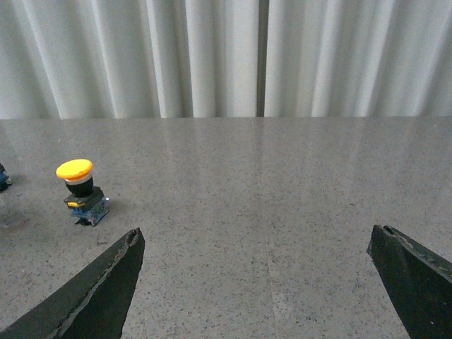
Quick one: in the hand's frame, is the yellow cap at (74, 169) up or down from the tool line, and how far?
87 millimeters down
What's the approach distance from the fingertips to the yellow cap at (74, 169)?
approx. 202 millimeters
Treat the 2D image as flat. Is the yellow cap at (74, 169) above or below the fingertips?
above
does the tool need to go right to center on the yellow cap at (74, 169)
no
